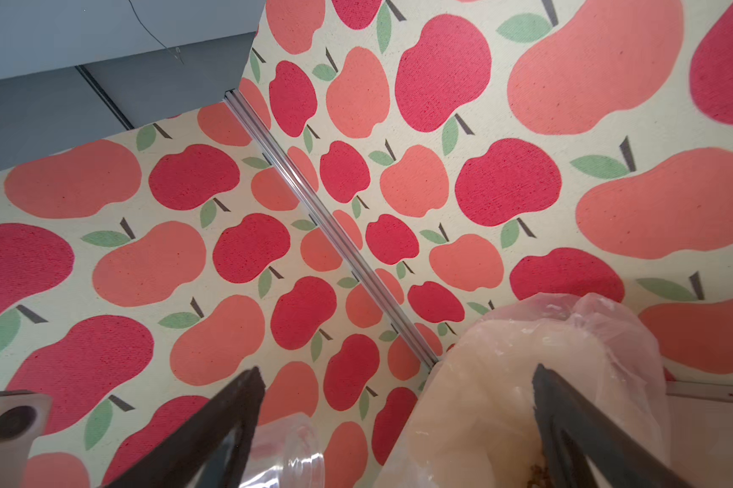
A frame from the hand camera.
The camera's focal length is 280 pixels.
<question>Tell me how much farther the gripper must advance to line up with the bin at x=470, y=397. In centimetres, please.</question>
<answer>20.0</answer>
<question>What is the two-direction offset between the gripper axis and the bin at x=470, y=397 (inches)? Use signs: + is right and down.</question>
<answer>[4.2, 11.9]</answer>
